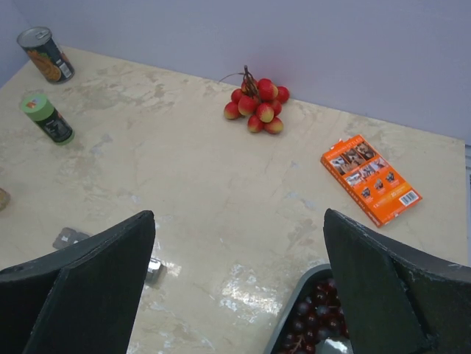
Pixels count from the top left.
Q: I need the width of the green cap. (in m)
A: 0.054
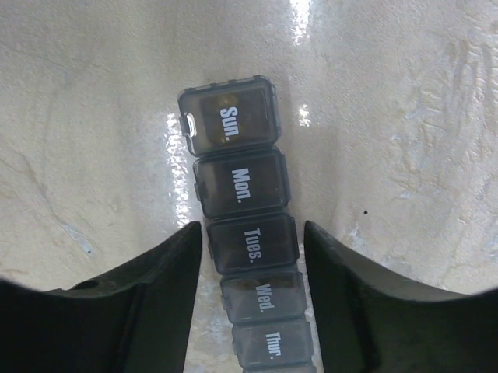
Q: I need the width of the cap at x=230, y=116. (in m)
A: 0.026
